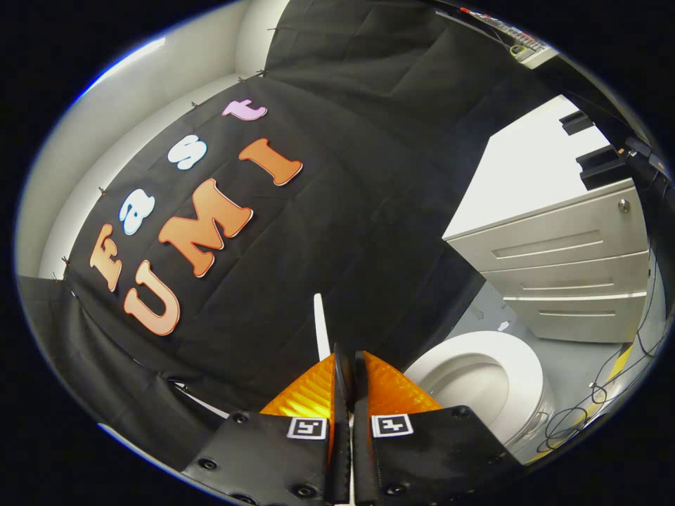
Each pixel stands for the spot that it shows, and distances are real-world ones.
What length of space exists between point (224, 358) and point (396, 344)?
802 mm

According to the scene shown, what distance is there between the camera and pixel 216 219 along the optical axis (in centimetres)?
87.6

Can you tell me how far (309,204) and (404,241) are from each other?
47.4 centimetres

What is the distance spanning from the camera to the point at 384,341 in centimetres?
98.5

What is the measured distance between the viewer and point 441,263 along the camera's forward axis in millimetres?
1077

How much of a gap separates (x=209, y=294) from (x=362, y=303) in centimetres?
65.6

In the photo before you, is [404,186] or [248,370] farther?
[404,186]

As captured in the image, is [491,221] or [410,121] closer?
[491,221]

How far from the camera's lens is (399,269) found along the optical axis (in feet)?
3.352

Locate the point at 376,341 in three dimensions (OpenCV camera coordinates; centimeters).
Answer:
(17.6, 46.8, 97.5)

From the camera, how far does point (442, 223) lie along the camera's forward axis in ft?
3.566

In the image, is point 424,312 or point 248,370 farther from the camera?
point 424,312

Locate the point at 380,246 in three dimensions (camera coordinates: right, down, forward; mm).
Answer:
(188, -35, 1010)

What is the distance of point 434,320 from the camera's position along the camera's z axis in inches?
41.60

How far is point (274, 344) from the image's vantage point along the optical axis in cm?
87.2

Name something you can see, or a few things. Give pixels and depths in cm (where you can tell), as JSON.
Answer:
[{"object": "toilet seat", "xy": [519, 372]}, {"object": "grey floor", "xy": [568, 358]}, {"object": "toilet lid", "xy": [320, 325]}, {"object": "open bowl", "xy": [477, 383]}, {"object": "white drawer cabinet", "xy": [568, 267]}, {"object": "black cloth wall", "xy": [343, 211], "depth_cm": 99.4}]

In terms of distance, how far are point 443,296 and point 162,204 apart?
4.861 ft

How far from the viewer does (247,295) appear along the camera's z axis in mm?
867
